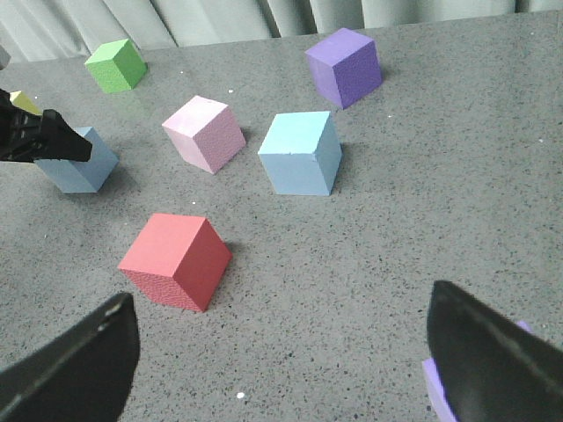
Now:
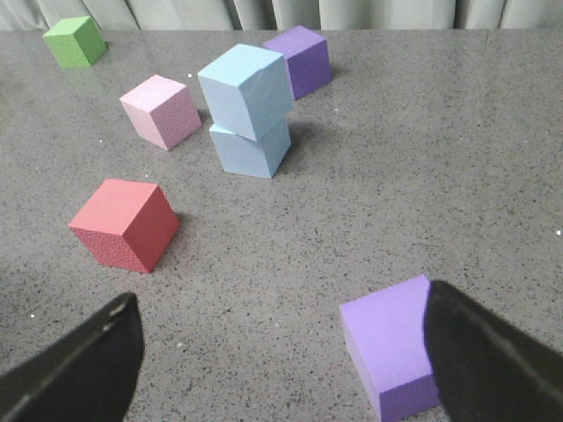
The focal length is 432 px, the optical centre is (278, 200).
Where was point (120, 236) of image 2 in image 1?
[171, 277]
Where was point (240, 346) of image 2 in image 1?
[307, 398]
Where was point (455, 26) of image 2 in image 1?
[517, 10]
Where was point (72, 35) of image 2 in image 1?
[112, 60]
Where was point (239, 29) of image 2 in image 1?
[277, 36]
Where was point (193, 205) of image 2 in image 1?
[243, 233]
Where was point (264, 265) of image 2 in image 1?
[325, 300]
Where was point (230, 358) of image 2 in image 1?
[297, 412]
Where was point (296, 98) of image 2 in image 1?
[345, 106]
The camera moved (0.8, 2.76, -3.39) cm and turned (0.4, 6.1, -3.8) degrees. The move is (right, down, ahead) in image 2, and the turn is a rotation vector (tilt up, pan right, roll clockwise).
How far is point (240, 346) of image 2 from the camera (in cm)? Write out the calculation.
Match in image 1: (307, 398)
Lens distortion: small
Corrected for the turn = (307, 398) rotated by (-0.4, -6.1, 3.8) degrees = (248, 402)
Shift in y = 402 - 346 = 56 px
Pixels from centre = 402 - 200 = 202 px
Depth = (focal length * move down - pixels from centre * move ahead) / shift = (432 * 2.76 - 202 * (-3.39)) / 56 = (1192.32 - (-684.78)) / 56 = 1877.1 / 56 = 33.5 cm
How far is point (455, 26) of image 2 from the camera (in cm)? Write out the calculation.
Match in image 1: (517, 10)
Lens distortion: small
Corrected for the turn = (517, 10) rotated by (-0.4, -6.1, 3.8) degrees = (471, 37)
Shift in x = 471 - 455 = 16 px
Pixels from centre = 471 - 278 = 193 px
Depth = (focal length * move right - pixels from centre * move ahead) / shift = (432 * 0.8 - 193 * (-3.39)) / 16 = (345.6 - (-654.27)) / 16 = 999.87 / 16 = 62.5 cm
